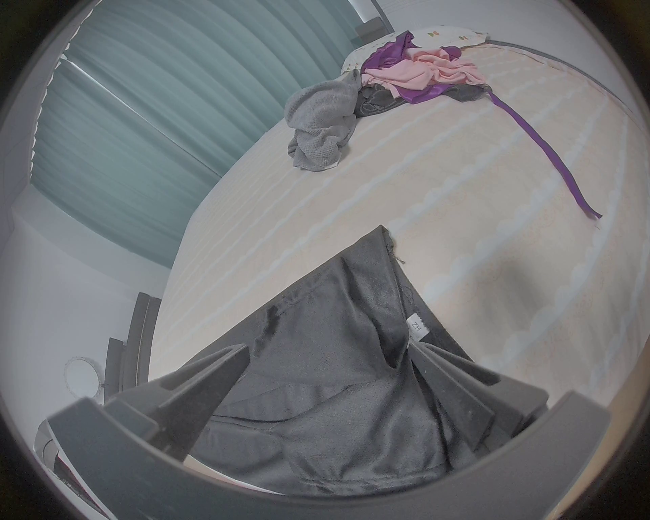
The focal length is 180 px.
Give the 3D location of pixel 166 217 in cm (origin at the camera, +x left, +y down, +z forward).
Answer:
(169.6, -44.9, 144.6)

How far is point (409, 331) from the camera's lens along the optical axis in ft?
0.423

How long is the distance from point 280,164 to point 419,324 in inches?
19.59

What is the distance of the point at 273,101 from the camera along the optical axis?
3.276 feet

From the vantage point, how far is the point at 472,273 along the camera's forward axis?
0.119 metres

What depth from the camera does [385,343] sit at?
13.5cm

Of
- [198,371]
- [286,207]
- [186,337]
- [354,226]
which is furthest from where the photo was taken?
[186,337]

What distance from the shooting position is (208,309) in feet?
1.119

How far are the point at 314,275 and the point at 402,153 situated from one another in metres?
0.212

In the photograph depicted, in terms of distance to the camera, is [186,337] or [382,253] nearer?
[382,253]

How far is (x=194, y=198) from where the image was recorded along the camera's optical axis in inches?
55.04

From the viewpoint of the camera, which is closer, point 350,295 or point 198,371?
point 198,371

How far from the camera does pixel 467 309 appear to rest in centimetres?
11.1

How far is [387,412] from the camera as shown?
0.108 metres

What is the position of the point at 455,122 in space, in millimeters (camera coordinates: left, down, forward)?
(-199, -209, 182)

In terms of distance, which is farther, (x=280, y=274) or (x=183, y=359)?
(x=183, y=359)

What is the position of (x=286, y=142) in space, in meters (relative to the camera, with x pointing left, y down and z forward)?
(0.130, -0.410, 0.533)

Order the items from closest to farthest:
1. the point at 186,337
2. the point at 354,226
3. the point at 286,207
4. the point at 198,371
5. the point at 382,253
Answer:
the point at 198,371 → the point at 382,253 → the point at 354,226 → the point at 286,207 → the point at 186,337

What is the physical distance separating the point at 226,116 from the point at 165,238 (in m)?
1.567

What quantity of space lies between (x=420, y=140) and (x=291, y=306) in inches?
11.57

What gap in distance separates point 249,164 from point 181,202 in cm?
126.8

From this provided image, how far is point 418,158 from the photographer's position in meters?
0.196

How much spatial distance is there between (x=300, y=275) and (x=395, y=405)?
0.175m
